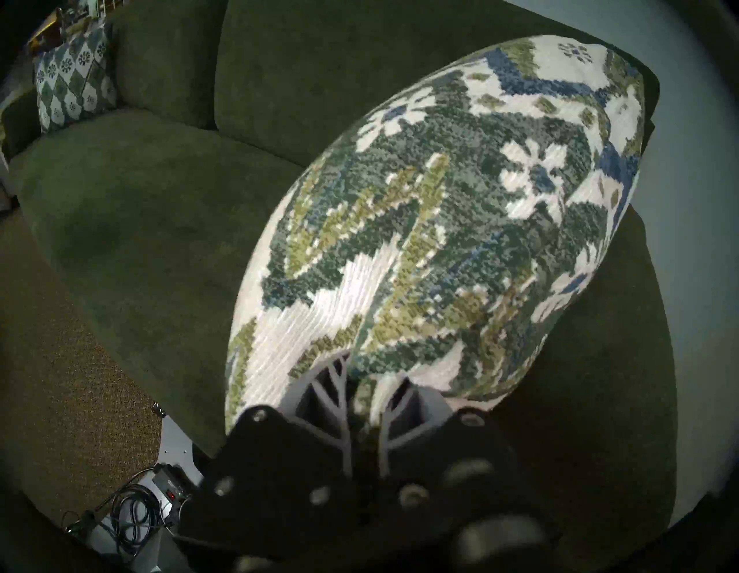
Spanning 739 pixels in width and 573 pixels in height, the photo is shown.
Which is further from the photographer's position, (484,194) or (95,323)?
(95,323)

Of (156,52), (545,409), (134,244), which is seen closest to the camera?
(545,409)

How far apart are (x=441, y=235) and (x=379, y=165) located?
38mm

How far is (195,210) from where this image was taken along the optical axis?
55.1 cm

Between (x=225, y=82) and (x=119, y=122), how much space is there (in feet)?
1.642

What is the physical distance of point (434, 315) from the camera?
3.62 inches

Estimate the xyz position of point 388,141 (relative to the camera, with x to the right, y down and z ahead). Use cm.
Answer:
(1.0, -5.8, 11.1)

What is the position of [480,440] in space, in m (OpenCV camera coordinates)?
(0.030, 0.041, 0.069)

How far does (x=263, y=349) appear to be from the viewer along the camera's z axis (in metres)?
0.113

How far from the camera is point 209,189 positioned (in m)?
0.595

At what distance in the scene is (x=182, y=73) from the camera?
68.2cm

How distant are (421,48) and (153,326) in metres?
0.660

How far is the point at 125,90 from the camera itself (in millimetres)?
824

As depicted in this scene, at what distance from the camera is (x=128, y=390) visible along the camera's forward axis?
2.678 ft

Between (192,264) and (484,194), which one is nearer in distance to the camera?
(484,194)

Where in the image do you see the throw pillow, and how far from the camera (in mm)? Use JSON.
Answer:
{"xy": [438, 208], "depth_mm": 99}

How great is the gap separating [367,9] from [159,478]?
1157mm

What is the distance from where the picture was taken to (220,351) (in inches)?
15.64
